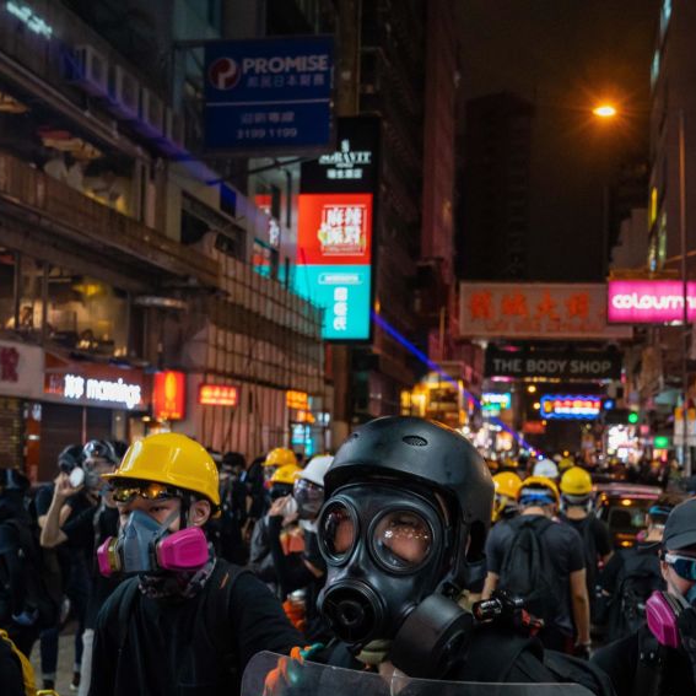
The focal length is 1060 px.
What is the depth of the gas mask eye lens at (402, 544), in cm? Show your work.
Edges: (372, 541), (433, 541)
Actual size ~ 12.6 cm
Size in pixels = 433 - 372 = 61 px
Depth = focal length * actual size / size in pixels = 1060 * 12.6 / 61 = 219.0 cm
